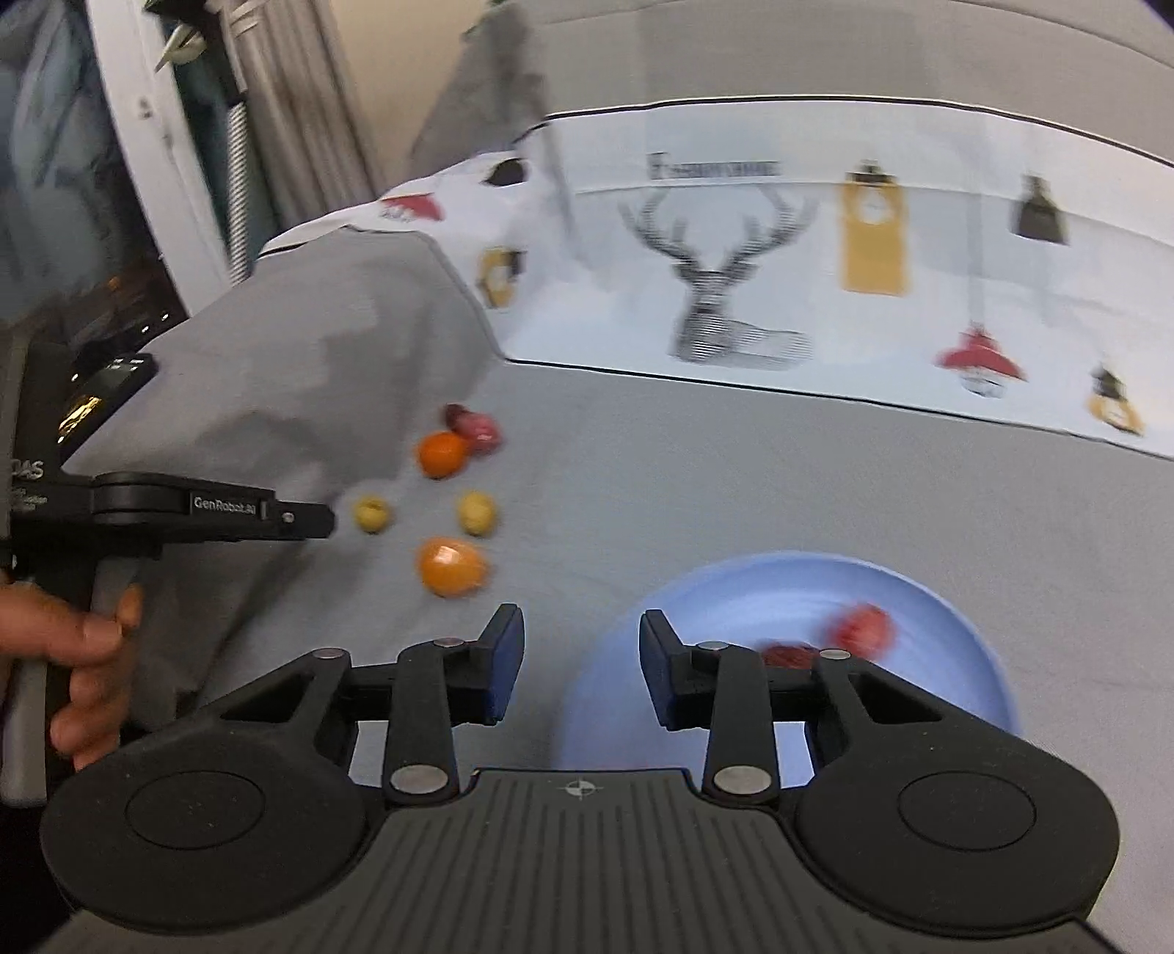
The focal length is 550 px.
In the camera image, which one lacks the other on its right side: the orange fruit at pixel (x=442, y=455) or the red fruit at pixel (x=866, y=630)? The red fruit.
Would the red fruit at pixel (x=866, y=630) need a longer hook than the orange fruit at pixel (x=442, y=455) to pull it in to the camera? No.
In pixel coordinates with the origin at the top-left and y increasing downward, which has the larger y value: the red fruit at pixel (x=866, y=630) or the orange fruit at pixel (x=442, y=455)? The red fruit.
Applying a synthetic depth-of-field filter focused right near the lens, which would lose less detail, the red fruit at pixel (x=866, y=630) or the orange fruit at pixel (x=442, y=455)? The red fruit.
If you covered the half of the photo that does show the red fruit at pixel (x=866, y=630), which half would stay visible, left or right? Left.
